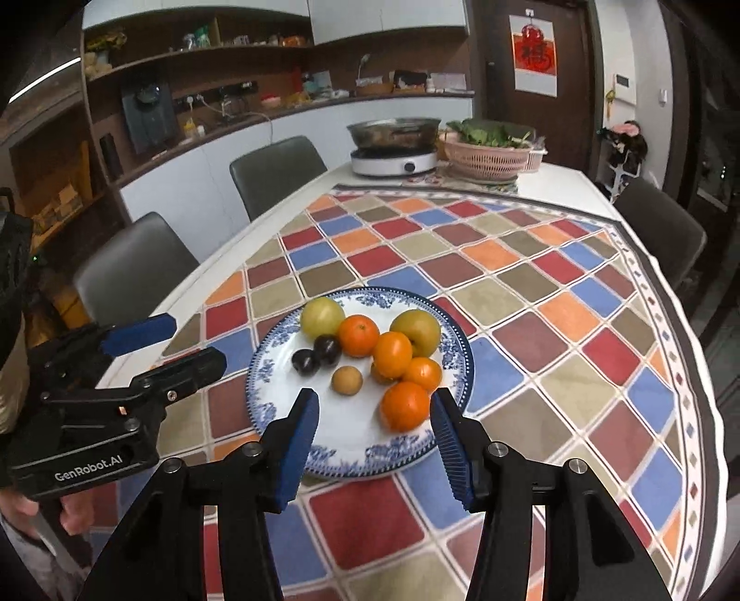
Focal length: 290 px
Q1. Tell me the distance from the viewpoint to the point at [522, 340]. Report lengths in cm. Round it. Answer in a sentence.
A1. The point at [522, 340] is at a depth of 27 centimetres.

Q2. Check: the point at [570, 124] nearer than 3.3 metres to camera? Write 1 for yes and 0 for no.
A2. 1

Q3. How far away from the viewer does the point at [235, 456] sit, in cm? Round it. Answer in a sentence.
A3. The distance from the camera to the point at [235, 456] is 7 centimetres.

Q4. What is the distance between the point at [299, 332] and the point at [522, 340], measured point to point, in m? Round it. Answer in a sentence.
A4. A string stretched from the point at [299, 332] to the point at [522, 340] would measure 0.24 metres.

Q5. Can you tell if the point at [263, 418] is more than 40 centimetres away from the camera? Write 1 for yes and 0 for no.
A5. 0

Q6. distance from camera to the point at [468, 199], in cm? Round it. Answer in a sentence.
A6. Looking through the camera, the point at [468, 199] is about 55 centimetres away.

